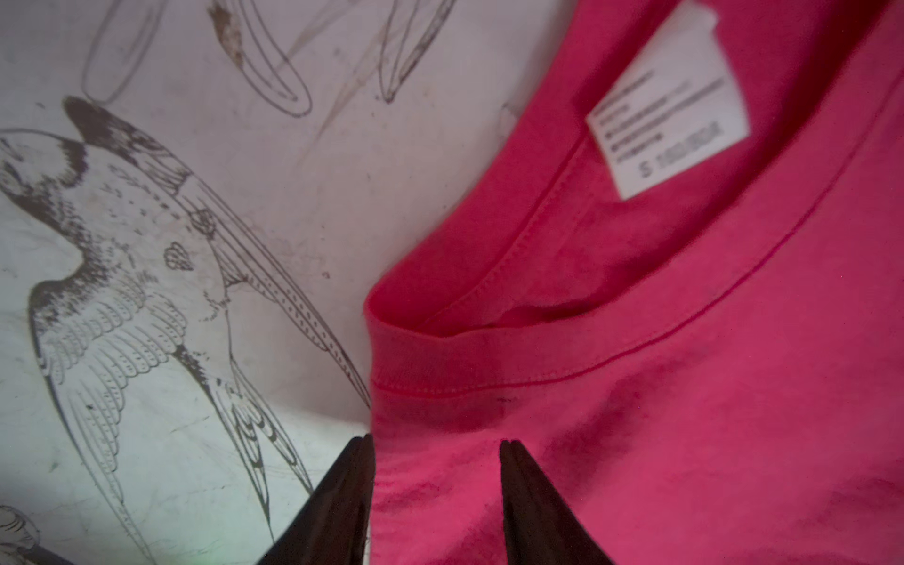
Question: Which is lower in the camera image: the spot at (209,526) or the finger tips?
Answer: In the camera image, the spot at (209,526) appears lower than the finger tips.

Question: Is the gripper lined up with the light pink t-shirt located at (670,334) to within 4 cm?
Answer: no

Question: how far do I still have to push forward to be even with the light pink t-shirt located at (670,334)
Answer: Looks like 0.9 cm.

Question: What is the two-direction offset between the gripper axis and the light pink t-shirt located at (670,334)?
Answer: Go 6.5 cm to the right and 3.5 cm up.

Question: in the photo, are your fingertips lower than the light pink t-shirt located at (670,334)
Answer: Yes.

